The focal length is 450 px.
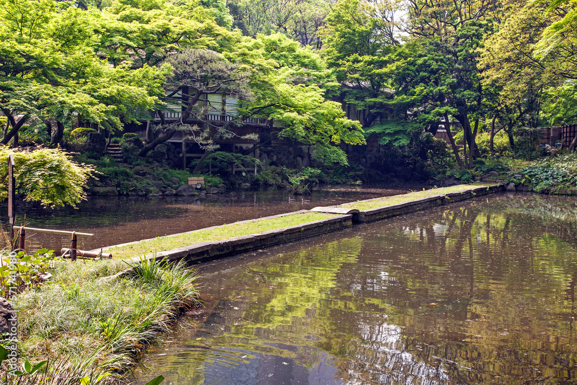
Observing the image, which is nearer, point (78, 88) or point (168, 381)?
point (168, 381)

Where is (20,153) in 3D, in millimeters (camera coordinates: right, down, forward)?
(-5296, -764, 8953)

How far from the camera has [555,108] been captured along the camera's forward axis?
96.8 ft

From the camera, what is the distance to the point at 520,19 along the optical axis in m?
25.2

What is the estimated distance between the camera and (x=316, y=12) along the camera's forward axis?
47.9m

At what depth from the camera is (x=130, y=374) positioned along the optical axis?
4820 mm

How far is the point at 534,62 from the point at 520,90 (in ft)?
8.00

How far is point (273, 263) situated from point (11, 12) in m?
15.7

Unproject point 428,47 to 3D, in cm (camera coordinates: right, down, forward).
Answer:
(1043, -1084, 3378)

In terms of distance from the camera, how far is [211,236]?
10883 millimetres

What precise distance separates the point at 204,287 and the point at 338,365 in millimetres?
3562

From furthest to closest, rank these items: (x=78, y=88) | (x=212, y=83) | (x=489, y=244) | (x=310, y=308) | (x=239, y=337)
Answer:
1. (x=212, y=83)
2. (x=78, y=88)
3. (x=489, y=244)
4. (x=310, y=308)
5. (x=239, y=337)

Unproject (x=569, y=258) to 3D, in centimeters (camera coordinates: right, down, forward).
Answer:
(659, 155, 1061)

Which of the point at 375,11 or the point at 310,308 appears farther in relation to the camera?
the point at 375,11

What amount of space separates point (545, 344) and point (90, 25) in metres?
20.9

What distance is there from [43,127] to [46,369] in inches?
651

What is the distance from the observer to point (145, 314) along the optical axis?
19.3 ft

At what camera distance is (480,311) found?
273 inches

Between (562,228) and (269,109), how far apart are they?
17862 millimetres

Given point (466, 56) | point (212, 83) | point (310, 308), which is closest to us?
point (310, 308)

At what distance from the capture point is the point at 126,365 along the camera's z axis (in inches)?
196

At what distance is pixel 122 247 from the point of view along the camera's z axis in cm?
941

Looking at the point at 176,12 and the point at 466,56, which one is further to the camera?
the point at 466,56
